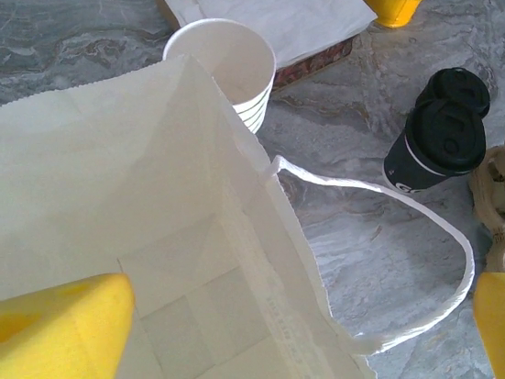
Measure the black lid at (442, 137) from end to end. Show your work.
Real size ≈ 8.2 cm
Edge pixels: (407, 137), (485, 137)
Apparent size = 485 − 407 = 78 px
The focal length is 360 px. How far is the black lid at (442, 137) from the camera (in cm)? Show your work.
Distance = focal length × real size / apparent size = 360 × 8.2 / 78 = 37.8 cm
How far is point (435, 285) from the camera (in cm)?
42.4
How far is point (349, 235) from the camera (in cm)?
43.1
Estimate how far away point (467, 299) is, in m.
0.422
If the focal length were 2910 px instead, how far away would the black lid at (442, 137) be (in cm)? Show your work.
Distance = focal length × real size / apparent size = 2910 × 8.2 / 78 = 305.9 cm
